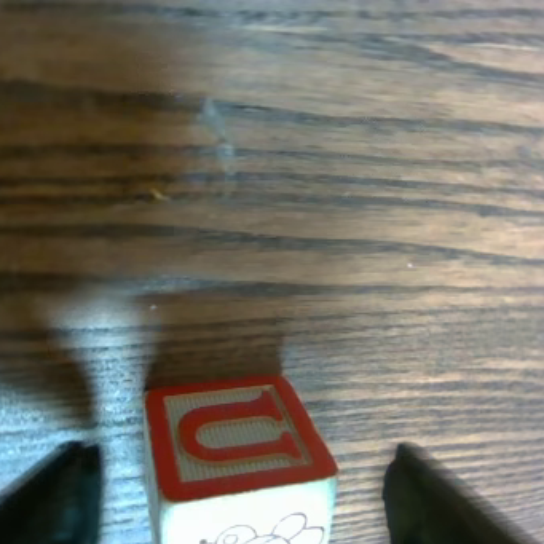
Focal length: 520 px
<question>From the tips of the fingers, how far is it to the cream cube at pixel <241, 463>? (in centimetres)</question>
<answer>Close to 1.0 centimetres.</answer>
